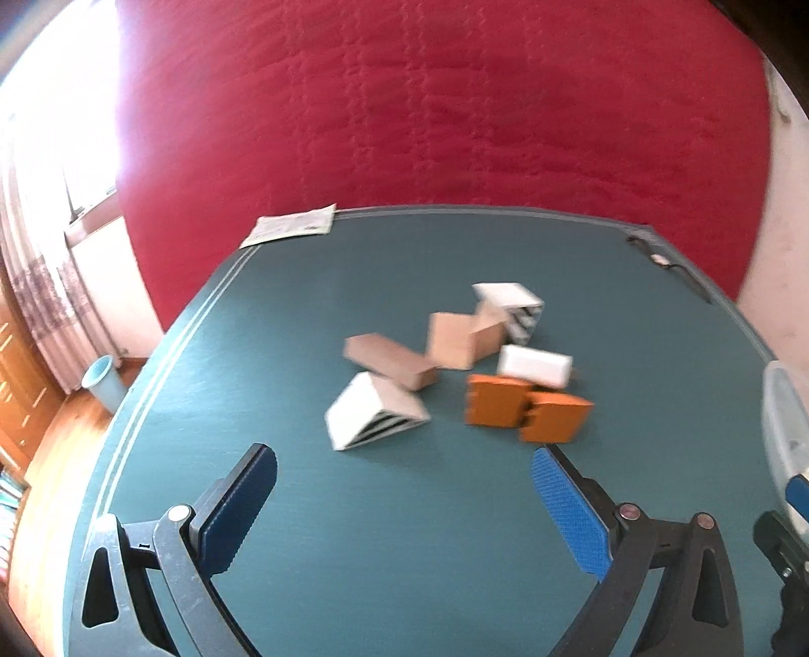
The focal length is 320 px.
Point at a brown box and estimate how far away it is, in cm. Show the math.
Position in the image: (392, 362)
Edge pixels: (347, 338), (434, 381)
Size in the image = √((434 - 347)² + (381 - 338)²) = 97 px
Real size ≈ 6.8 cm
Depth = focal length × real size / size in the image = 320 × 6.8 / 97 = 22.4 cm
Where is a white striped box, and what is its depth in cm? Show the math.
Position in the image: (372, 417)
Edge pixels: (360, 372), (382, 437)
Size in the image = √((382 - 360)² + (437 - 372)²) = 69 px
Real size ≈ 3.9 cm
Depth = focal length × real size / size in the image = 320 × 3.9 / 69 = 18.1 cm
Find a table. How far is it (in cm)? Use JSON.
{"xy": [354, 556], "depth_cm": 13.2}
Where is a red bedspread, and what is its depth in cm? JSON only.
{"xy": [455, 101], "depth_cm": 37.9}
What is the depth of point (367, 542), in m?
0.138
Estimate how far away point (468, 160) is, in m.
0.446
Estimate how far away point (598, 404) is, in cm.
18.8
